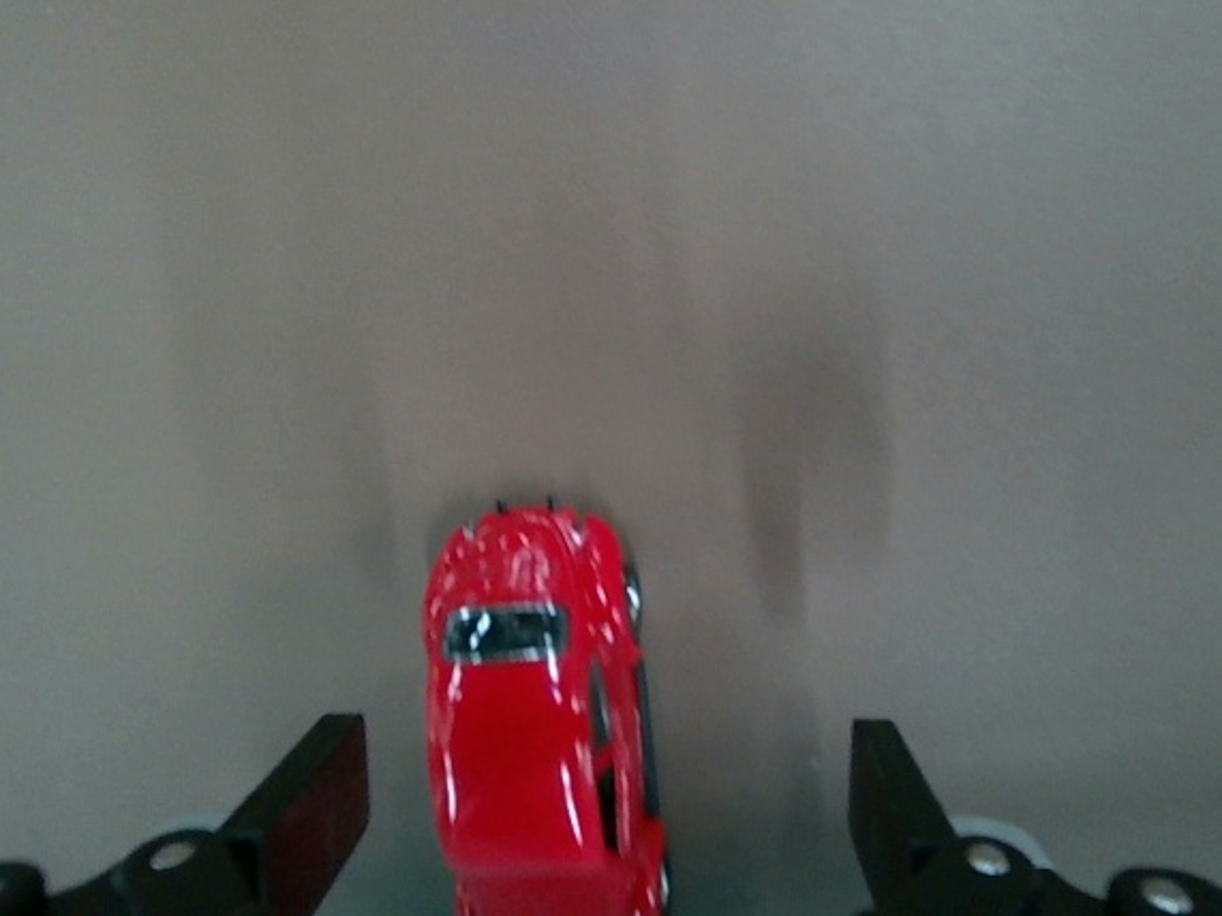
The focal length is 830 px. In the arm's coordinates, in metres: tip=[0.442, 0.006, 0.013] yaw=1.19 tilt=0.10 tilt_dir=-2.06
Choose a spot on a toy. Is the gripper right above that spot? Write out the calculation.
Toy: pixel (533, 756)
Where the gripper would land: (616, 737)
Error right in the image ≈ -0.012 m
Error up in the image ≈ 0.004 m
Image right, in the arm's axes = (cos(yaw), sin(yaw)) = (cos(1.19), sin(1.19)) = (0.372, 0.928)
Image up, in the arm's axes = (-sin(yaw), cos(yaw)) = (-0.928, 0.372)
Move = error right × image right + error up × image up = -0.012 × (0.372, 0.928) + 0.004 × (-0.928, 0.372) = (-0.008, -0.010) m
New position = tip + move = (0.442, 0.006) + (-0.008, -0.010) = (0.434, -0.004) m
Length of the move = √((-0.008)² + (-0.010)²) = 0.013 m
Lined up (within 0.02 m)? 0.013 < 0.02, so yes
